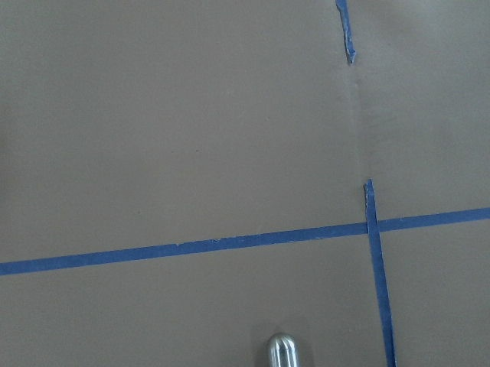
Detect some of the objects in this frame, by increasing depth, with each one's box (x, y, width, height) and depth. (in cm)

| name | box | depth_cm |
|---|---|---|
| blue tape strip | [0, 222, 368, 53] | 29.3 |
| blue tape strip | [364, 180, 33, 187] | 30.6 |
| blue tape strip | [378, 208, 112, 24] | 31.3 |
| blue tape strip | [336, 0, 20, 63] | 32.6 |

